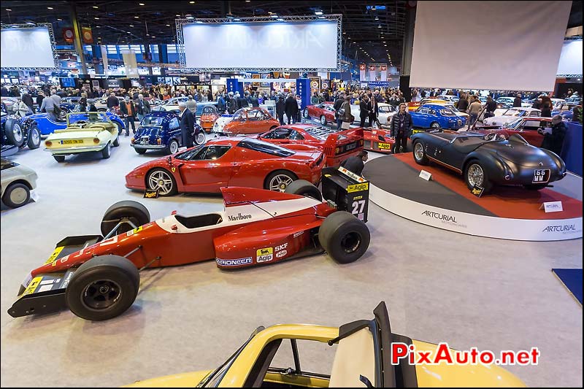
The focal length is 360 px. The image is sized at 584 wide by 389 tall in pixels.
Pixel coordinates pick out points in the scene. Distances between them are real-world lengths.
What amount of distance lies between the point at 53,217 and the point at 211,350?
5.07 metres

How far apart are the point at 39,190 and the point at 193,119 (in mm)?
4481

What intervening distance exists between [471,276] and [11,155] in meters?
12.1

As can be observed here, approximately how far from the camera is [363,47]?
52.8m

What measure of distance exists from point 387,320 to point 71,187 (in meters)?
8.68

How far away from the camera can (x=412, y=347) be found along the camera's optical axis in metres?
2.16

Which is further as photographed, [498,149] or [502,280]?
[498,149]

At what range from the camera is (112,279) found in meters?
3.69

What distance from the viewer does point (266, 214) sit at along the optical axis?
5.01 m

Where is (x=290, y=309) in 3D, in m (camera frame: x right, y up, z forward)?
(-0.02, -1.29, 4.02)

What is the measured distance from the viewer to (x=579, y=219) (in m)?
5.64

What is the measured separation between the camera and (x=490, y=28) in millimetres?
1314

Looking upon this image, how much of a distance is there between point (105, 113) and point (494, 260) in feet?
45.3

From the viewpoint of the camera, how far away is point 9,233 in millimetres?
1609

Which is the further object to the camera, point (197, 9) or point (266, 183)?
point (197, 9)

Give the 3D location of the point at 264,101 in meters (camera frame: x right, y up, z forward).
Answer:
(-1.78, 6.02, 23.27)

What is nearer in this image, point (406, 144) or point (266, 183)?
point (266, 183)

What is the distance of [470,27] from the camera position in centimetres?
133

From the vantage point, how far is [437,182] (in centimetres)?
761

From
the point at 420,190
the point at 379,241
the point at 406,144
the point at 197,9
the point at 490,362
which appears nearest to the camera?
the point at 490,362

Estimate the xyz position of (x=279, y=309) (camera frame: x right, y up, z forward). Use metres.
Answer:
(-0.14, -1.30, 4.02)

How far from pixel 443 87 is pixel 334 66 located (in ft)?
29.4

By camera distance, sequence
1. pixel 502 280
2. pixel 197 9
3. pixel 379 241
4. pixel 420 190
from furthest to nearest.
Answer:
pixel 197 9
pixel 420 190
pixel 379 241
pixel 502 280
